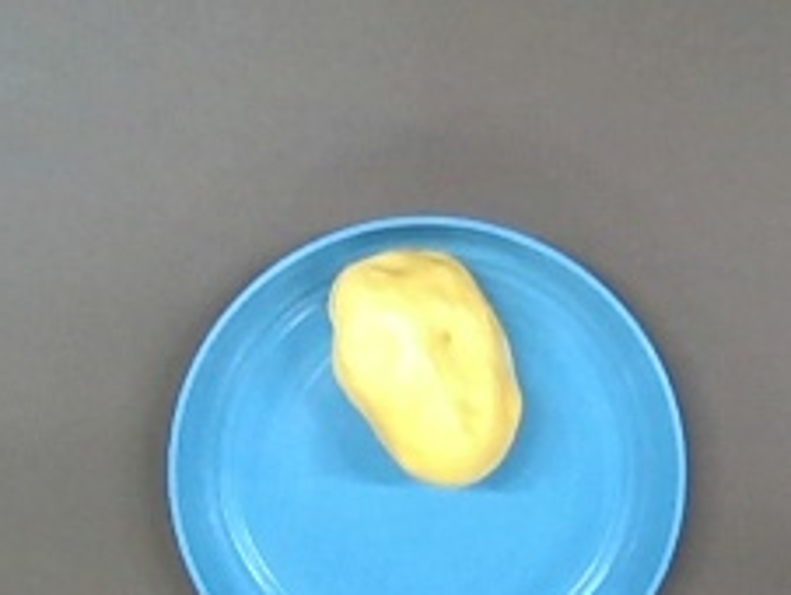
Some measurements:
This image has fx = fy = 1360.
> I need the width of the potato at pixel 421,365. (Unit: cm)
6.1 cm
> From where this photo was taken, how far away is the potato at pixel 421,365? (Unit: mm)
484 mm
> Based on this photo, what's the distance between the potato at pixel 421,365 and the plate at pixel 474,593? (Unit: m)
0.107 m
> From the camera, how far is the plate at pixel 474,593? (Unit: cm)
54.0 cm
